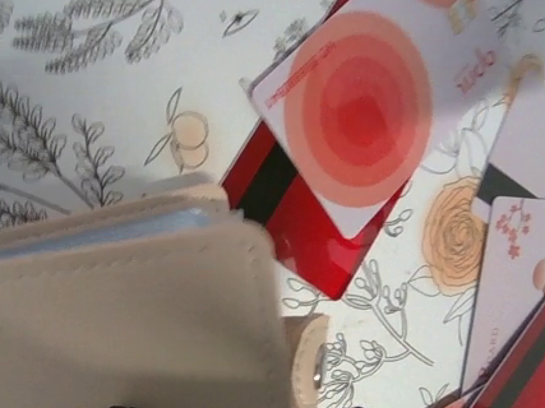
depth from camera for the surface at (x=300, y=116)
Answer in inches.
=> The surface at (x=300, y=116) sits about 5.9 inches away.
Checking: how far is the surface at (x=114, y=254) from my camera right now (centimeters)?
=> About 8.4 centimeters.
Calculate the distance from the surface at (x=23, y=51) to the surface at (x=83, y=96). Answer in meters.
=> It's about 0.015 meters.
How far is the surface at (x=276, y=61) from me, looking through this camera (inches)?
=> Approximately 5.7 inches.
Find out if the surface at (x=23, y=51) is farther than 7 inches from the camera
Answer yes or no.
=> No
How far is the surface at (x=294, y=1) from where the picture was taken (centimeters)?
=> Approximately 14.7 centimeters.
